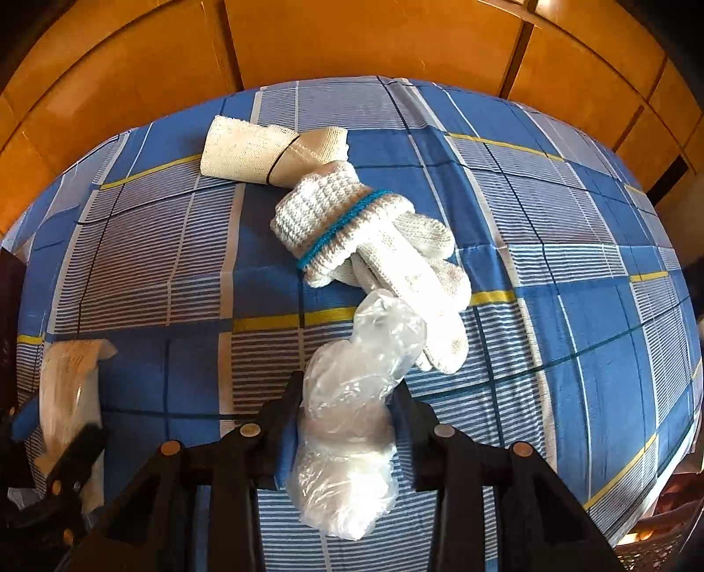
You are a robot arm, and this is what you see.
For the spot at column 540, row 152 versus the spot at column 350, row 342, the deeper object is the spot at column 540, row 152.
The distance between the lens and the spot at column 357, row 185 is 11.4 cm.
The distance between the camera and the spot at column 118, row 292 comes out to 13.6 cm.
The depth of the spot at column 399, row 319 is 10.0 cm.
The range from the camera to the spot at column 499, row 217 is 16.3 cm.
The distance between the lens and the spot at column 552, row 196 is 17.9 cm.
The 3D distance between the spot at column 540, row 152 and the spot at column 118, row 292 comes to 40.9 cm.
